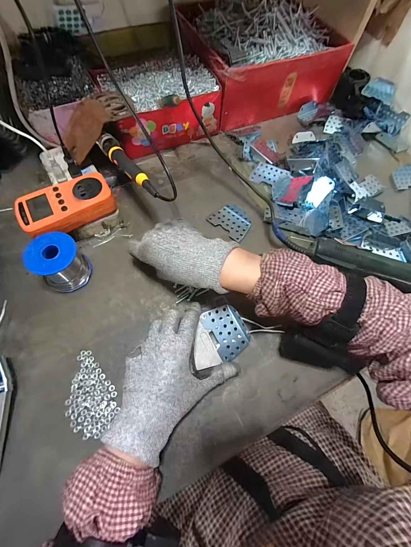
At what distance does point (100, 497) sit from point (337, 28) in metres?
0.850

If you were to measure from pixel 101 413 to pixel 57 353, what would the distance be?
3.86 inches

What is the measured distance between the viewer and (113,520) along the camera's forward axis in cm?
21.2

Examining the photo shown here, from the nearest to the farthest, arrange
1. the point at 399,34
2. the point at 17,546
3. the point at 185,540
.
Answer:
the point at 17,546 < the point at 185,540 < the point at 399,34

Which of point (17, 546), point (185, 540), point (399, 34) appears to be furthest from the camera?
point (399, 34)

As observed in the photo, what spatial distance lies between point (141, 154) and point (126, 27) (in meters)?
0.295

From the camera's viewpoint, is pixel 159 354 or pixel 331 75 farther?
pixel 331 75

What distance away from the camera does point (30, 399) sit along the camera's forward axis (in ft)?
0.981

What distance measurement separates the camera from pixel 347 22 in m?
0.495

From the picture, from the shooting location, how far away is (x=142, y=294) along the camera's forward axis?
1.199ft

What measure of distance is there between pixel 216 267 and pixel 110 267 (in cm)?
19.7

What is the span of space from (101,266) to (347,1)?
2.245ft

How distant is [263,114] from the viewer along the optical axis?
1.763ft

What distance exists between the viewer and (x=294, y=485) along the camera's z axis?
1.205 ft

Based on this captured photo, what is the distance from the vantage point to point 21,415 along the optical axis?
29.4cm

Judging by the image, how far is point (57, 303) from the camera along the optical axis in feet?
1.170

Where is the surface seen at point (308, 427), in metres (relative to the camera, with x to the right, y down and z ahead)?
(0.196, 0.294, 0.473)

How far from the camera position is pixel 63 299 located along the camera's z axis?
360 mm

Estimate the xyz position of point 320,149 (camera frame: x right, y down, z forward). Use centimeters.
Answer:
(23.4, -25.2, 50.3)

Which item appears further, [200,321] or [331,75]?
[331,75]

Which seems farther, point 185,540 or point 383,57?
point 383,57

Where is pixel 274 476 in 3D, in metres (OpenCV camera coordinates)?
(0.108, 0.319, 0.388)

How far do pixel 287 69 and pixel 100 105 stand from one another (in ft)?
1.149
